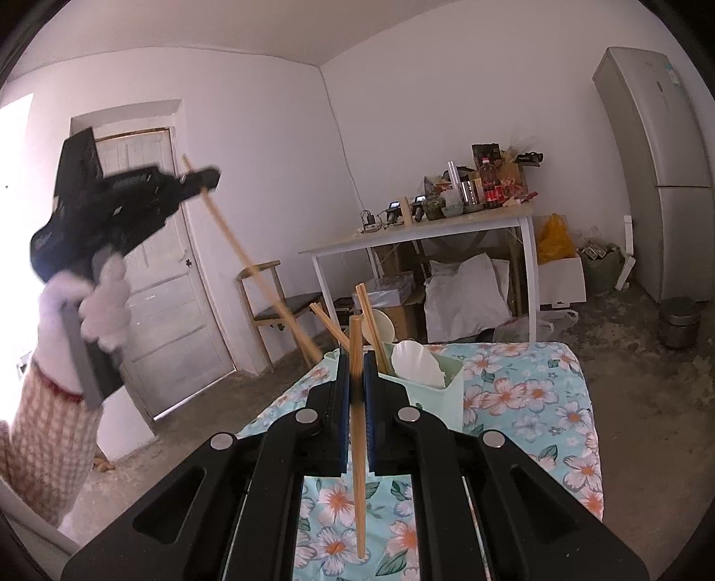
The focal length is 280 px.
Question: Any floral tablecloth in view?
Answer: Yep.

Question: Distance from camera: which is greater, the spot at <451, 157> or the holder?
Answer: Ranking the spot at <451, 157> and the holder by depth, the farther comes out as the spot at <451, 157>.

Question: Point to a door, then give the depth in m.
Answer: <161, 286>, 1.50 m

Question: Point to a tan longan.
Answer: I can't see the tan longan here.

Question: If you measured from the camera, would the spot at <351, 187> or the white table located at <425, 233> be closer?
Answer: Of the spot at <351, 187> and the white table located at <425, 233>, the shallower in depth is the white table located at <425, 233>.

